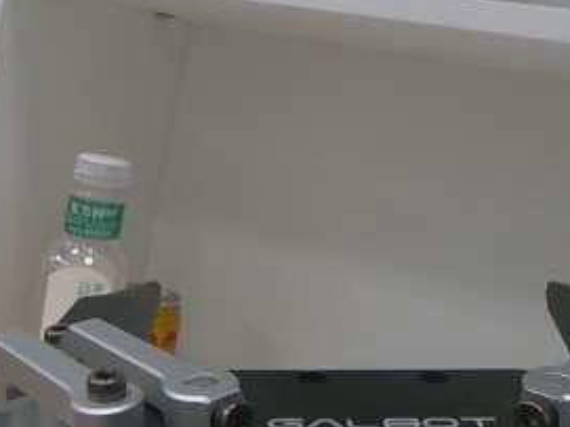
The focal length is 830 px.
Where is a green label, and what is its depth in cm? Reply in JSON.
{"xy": [91, 221], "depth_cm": 59.2}
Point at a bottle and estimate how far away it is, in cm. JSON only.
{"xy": [83, 266], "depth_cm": 58.3}
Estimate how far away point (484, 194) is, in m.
0.686
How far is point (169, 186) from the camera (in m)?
0.825
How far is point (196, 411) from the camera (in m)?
0.131
